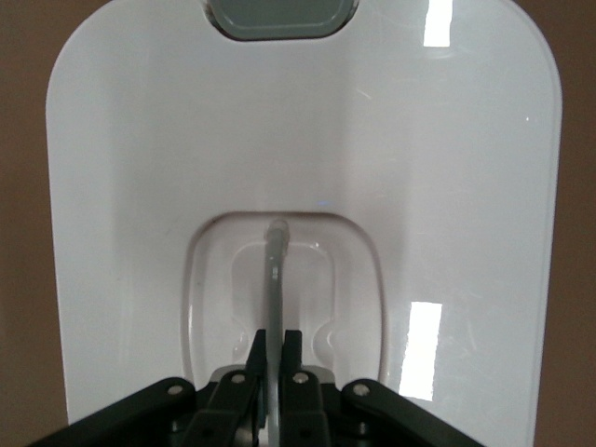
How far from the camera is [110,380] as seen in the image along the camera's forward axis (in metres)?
0.178

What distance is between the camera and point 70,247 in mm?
172

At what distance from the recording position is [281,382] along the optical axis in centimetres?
11.8

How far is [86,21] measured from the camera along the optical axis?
15.6 centimetres

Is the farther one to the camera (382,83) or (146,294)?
(146,294)

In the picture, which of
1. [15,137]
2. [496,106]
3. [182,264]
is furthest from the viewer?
[15,137]

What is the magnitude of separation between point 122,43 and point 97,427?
14.8 cm

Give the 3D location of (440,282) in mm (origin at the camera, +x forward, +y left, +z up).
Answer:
(155, -60, -24)

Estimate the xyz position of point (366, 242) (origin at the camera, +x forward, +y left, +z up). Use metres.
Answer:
(0.158, -0.029, -0.007)

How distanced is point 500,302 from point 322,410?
0.099 metres

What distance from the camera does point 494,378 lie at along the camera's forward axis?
158 mm

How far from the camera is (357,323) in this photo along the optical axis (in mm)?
162

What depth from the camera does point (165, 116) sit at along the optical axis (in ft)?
0.529

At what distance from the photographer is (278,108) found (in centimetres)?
15.4

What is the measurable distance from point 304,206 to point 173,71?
0.268 feet

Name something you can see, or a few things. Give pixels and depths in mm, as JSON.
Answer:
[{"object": "thin grey handle bar", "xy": [276, 279], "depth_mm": 153}]

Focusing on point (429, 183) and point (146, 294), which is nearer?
point (429, 183)

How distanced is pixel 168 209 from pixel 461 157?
13.1 cm
